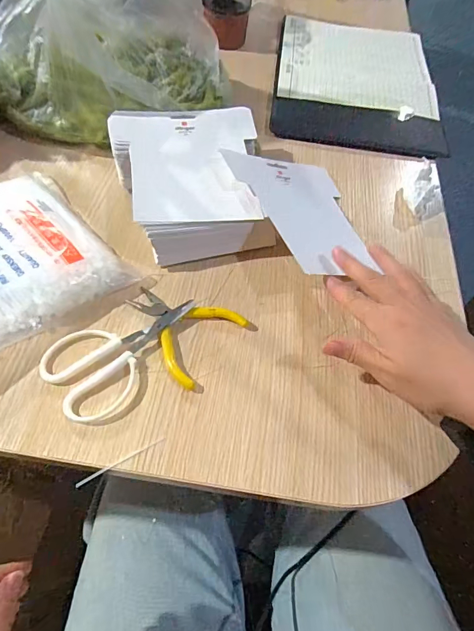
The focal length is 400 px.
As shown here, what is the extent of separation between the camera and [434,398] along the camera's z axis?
291mm

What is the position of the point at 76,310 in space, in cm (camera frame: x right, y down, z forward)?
(-15.2, -0.5, 37.8)

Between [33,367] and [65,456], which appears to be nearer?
[65,456]

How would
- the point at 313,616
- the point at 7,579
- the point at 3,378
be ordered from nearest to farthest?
the point at 7,579 → the point at 3,378 → the point at 313,616

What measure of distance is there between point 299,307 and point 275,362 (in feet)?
0.225

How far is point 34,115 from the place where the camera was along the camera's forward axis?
487 millimetres

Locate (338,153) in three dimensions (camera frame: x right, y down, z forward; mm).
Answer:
(140, -223, 550)

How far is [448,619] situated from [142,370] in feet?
1.412

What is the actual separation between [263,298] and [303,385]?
0.100m

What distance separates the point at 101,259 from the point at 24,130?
24.0cm

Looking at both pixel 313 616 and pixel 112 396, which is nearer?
pixel 112 396

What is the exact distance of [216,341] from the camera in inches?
15.00

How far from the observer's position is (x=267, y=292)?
417 millimetres

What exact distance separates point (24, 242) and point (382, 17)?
83.5cm

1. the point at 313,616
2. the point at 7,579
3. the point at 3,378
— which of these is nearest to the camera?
the point at 7,579

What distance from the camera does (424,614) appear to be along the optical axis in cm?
41.8

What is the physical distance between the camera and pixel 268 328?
0.393 metres

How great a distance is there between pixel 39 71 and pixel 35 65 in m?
0.012

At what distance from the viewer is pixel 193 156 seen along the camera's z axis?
448 mm

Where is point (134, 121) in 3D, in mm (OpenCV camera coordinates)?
(-120, -227, 464)

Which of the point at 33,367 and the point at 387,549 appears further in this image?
the point at 387,549

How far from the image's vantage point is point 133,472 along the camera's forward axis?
12.38 inches

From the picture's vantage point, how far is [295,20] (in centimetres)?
72.7
